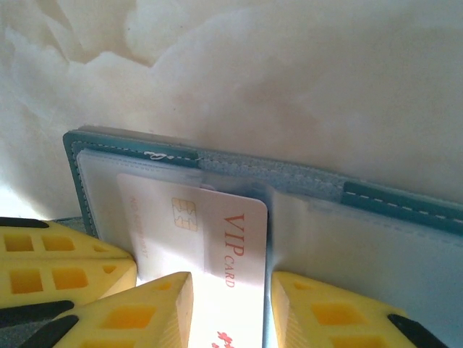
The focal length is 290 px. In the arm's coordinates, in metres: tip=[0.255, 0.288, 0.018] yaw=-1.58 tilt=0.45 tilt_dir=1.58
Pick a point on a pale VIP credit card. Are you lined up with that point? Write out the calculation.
Pale VIP credit card: pixel (202, 217)
Where the gripper would land: (236, 279)
Gap right in the picture ≈ -0.012 m
Gap up in the picture ≈ 0.021 m
Picture right, in the arm's axes = (cos(yaw), sin(yaw)) = (cos(-1.58), sin(-1.58)) = (-0.009, -1.000)
Picture up, in the arm's axes = (-sin(yaw), cos(yaw)) = (1.000, -0.009)
Move = gap right × picture right + gap up × picture up = -0.012 × (-0.009, -1.000) + 0.021 × (1.000, -0.009) = (0.021, 0.012) m
Target = tip + move = (0.255, 0.288) + (0.021, 0.012) = (0.276, 0.300) m
Distance to move = √(0.021² + 0.012²) = 0.024 m
Lined up (within 0.02 m)? 0.024 ≥ 0.02, so no
